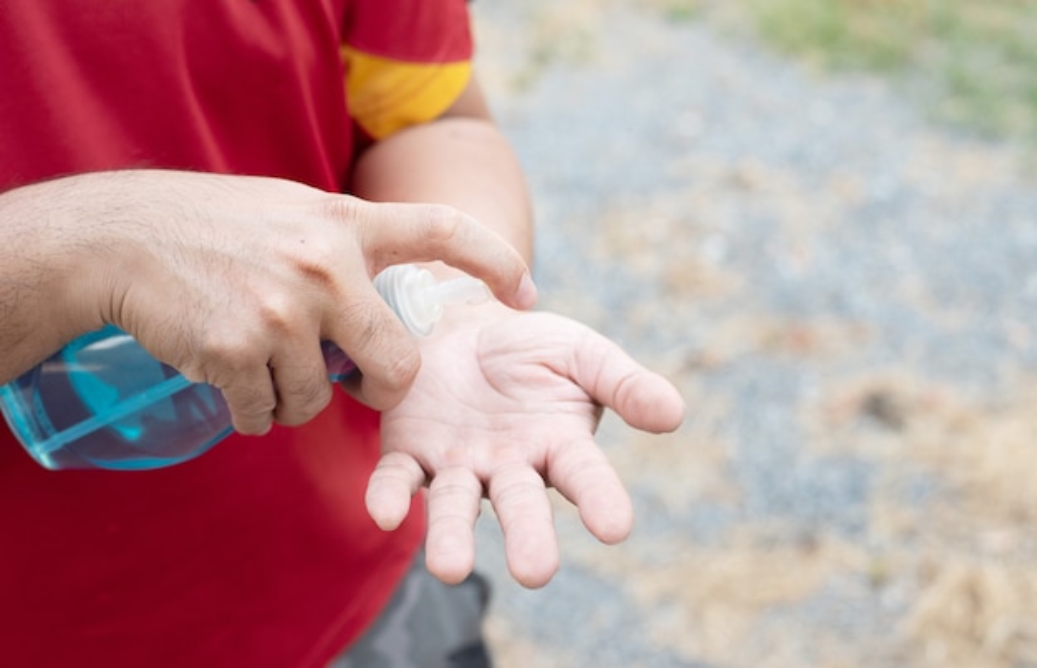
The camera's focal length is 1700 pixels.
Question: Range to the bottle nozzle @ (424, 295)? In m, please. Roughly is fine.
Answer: ~0.62 m

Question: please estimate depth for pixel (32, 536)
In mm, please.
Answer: ~655 mm

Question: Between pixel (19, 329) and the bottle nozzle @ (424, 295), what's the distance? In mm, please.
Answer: ~143 mm

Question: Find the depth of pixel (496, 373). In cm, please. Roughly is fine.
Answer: ~67 cm

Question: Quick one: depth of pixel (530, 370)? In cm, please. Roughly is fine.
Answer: ~66 cm

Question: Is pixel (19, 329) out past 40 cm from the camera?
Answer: yes

